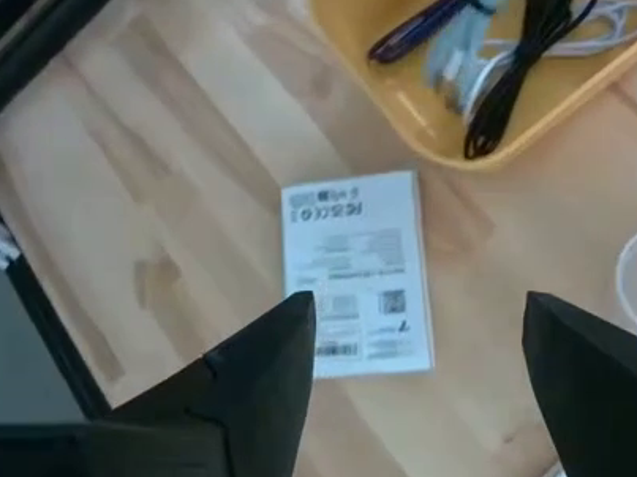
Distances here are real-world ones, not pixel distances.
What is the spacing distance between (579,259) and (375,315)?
0.381 feet

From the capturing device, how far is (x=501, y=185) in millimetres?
287

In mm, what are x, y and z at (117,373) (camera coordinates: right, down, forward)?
(-129, 88, 352)

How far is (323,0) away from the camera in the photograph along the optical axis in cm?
27.1

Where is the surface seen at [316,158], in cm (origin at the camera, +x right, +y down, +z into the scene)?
(0.0, -5.0, 32.9)

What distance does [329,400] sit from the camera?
0.978 ft

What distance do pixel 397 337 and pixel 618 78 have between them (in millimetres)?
192

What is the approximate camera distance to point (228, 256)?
1.109 ft

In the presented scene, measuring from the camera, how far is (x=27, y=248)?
39.8 cm

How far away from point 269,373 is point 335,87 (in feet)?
0.93

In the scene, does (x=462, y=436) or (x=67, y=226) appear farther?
(x=67, y=226)

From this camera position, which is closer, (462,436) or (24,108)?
(462,436)

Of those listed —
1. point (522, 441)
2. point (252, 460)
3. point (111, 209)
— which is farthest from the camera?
point (111, 209)

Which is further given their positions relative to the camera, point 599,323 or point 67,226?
point 67,226

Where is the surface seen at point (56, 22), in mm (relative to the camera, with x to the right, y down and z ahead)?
(-193, -160, 403)

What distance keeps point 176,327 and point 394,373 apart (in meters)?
0.15

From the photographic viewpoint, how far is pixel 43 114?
414 mm

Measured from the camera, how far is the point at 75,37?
0.41m

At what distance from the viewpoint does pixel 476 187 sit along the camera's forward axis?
292 millimetres

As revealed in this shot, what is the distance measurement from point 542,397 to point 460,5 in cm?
27.2

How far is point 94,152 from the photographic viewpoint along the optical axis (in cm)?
39.2

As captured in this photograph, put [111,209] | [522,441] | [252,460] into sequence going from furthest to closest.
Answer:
1. [111,209]
2. [522,441]
3. [252,460]

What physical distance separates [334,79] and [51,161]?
0.732 ft
